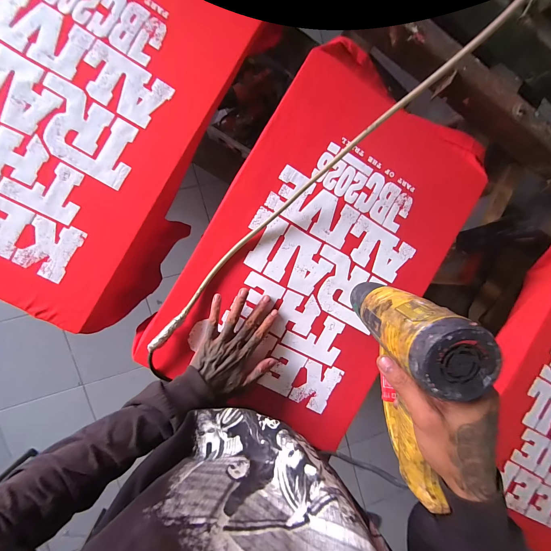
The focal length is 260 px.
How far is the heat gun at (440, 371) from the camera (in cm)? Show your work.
Endpoints: (377, 282), (444, 514)
Real size: about 26.8 cm
Apparent size = sqrt((444 - 377)^2 + (514 - 282)^2) = 241 px
Distance = focal length * real size / apparent size = 260 * 26.8 / 241 = 28.9 cm
